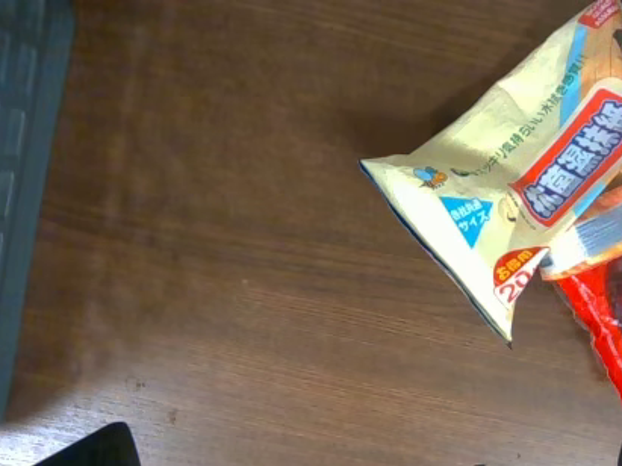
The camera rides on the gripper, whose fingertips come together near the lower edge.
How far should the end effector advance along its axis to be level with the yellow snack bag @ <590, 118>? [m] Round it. Approximately 0.22 m.
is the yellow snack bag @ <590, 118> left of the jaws No
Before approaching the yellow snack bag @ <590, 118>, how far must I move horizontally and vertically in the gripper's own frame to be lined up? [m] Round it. Right by 0.12 m, up by 0.03 m.
